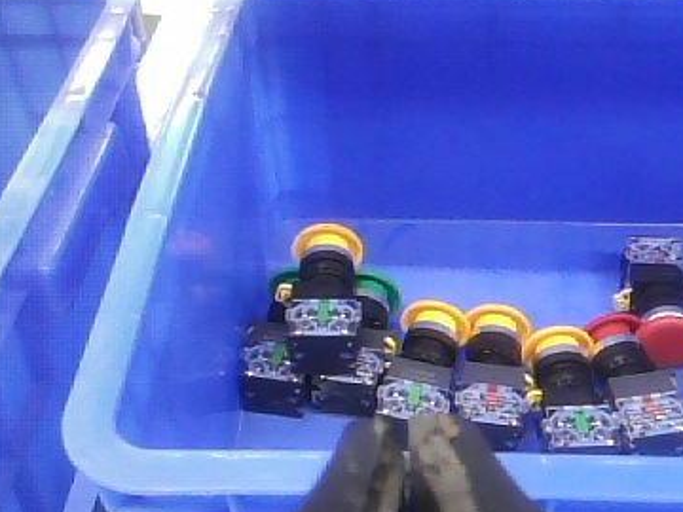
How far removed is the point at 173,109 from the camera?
0.414 metres

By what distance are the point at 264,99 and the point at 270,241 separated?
0.087m

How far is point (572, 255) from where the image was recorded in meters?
0.568

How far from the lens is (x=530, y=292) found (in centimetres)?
54.4

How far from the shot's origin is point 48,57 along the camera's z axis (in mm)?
539

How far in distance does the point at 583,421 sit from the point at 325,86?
0.237 metres

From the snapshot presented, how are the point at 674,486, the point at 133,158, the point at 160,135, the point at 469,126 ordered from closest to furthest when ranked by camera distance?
the point at 674,486 → the point at 160,135 → the point at 133,158 → the point at 469,126

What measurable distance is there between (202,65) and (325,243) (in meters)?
0.112

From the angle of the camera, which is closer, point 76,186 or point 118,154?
point 76,186

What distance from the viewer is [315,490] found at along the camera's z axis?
98 mm

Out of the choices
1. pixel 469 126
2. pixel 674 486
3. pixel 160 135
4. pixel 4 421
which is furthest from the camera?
pixel 469 126

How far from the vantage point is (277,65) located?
1.732 ft

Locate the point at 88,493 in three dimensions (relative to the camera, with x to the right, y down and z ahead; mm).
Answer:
(-113, 107, 427)

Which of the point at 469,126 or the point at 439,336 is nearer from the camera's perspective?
the point at 439,336

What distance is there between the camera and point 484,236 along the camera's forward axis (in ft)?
1.917

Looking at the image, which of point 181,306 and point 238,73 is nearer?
point 181,306

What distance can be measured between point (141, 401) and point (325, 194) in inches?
11.45

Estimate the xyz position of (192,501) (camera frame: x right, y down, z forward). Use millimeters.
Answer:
(-44, 73, 280)

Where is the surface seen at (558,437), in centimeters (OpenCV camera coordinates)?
(10.4, 8.7, 43.8)

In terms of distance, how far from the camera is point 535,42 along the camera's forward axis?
506mm

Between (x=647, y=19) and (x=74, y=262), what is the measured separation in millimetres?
318

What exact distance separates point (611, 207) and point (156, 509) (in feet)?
1.267

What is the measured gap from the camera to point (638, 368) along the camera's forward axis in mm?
468
